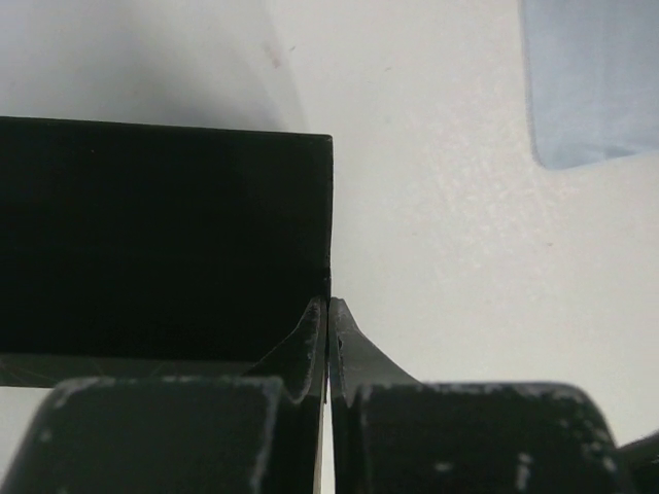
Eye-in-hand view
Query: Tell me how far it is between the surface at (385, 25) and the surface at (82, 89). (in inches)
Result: Approximately 4.7in
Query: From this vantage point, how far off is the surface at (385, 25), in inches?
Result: Approximately 6.0in
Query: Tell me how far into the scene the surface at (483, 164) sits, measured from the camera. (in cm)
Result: Approximately 16.6cm
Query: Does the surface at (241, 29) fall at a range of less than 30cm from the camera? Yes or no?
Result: Yes
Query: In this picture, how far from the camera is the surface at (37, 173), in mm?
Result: Approximately 153mm
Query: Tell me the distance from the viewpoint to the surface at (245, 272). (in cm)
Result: Approximately 15.5cm
